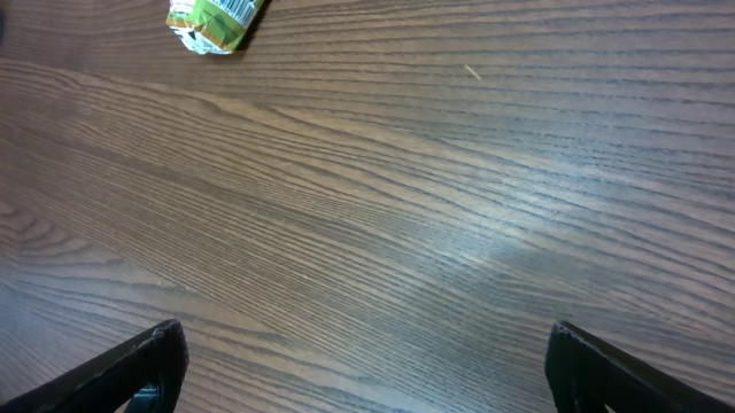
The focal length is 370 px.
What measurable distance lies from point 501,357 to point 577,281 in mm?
61

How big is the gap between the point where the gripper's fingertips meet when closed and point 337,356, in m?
0.174

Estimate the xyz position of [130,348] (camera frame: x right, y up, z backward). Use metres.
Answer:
(-0.048, -0.029, -0.075)

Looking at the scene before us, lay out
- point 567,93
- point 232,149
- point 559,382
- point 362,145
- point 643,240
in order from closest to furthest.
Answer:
point 559,382, point 643,240, point 567,93, point 362,145, point 232,149

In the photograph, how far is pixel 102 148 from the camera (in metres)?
0.364

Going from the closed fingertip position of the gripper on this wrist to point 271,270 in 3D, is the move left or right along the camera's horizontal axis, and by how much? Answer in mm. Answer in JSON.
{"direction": "left", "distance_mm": 69}

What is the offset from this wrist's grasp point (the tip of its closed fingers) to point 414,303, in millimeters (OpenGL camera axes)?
(32, -28, -144)

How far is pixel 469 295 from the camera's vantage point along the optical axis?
22.7 cm

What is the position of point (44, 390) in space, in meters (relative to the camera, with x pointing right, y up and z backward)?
(-0.052, -0.030, -0.061)

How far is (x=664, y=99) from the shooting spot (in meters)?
0.201

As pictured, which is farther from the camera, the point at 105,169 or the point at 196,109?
the point at 105,169

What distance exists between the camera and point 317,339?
260mm

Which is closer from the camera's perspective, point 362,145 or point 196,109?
point 362,145

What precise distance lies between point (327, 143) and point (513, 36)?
142mm

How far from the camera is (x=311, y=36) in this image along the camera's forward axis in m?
0.290

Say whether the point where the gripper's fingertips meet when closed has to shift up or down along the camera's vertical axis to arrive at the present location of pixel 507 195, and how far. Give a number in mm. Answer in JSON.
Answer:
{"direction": "up", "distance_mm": 40}

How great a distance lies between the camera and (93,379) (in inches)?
2.54

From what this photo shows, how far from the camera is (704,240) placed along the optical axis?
18.8cm

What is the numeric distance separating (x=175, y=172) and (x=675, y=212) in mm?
357

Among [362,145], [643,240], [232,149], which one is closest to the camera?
[643,240]

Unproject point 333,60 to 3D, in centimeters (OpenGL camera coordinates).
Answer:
(-2.3, 10.9, -28.0)

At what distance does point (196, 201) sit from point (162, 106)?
0.336 feet

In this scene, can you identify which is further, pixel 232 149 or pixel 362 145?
pixel 232 149

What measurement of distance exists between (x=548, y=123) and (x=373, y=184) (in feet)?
0.376

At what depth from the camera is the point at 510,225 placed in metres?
0.223

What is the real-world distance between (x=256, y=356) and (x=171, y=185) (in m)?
0.165

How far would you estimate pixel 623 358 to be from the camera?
71mm
